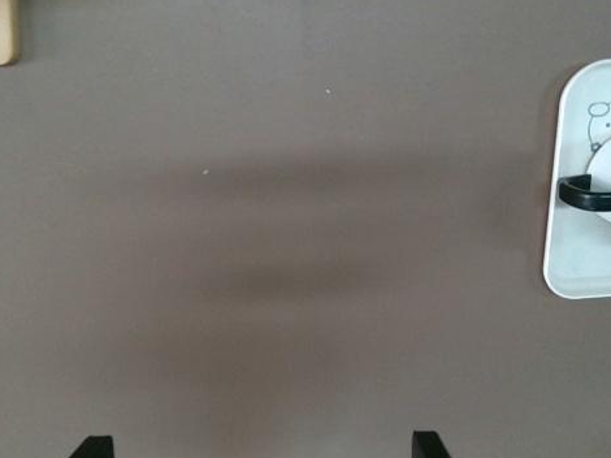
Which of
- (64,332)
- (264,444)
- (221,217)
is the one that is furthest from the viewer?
(264,444)

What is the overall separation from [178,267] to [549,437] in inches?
17.61

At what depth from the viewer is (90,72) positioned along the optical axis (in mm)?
424

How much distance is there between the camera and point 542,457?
1.845 ft

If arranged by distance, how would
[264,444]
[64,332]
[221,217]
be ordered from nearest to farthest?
[221,217] → [64,332] → [264,444]

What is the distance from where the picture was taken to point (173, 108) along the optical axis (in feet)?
1.427

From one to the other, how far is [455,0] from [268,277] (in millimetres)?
288

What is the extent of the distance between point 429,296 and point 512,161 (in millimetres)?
147

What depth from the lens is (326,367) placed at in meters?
0.518

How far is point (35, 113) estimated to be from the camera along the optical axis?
433 millimetres

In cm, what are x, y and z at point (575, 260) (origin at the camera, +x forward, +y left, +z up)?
(48.4, -25.9, -3.1)

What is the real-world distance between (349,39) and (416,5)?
2.35 inches

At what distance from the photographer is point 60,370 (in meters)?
0.513

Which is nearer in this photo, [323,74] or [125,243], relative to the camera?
[323,74]

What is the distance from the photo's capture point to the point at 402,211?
18.43 inches

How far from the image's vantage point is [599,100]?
43.9cm

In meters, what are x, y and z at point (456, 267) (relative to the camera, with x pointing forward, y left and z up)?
(0.487, -0.146, -0.037)

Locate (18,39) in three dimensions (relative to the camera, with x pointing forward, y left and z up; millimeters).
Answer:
(414, 235, 155)

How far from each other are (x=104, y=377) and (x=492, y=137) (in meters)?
0.449

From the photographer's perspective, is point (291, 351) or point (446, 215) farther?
point (291, 351)

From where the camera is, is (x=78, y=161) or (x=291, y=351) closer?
(x=78, y=161)

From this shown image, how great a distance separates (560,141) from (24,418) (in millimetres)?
608

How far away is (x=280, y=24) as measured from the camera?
41.7 cm
